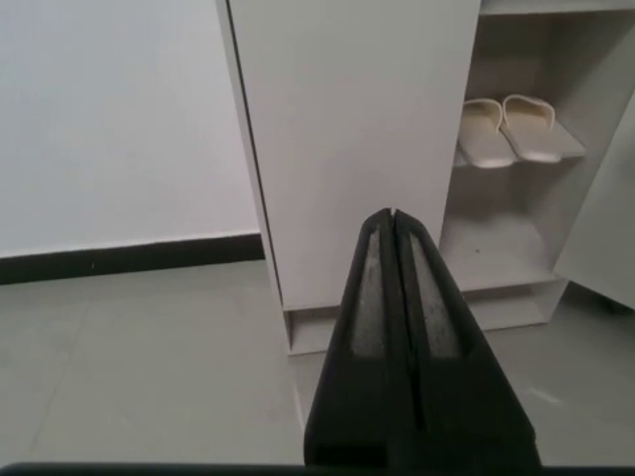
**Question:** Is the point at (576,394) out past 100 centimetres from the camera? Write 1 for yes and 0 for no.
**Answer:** 0

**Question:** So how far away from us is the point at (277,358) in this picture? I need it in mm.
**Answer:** about 871 millimetres

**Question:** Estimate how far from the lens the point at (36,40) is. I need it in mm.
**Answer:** about 721 millimetres

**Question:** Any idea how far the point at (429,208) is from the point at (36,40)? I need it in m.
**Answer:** about 0.669 metres

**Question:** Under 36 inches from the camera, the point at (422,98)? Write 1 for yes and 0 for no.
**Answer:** 1

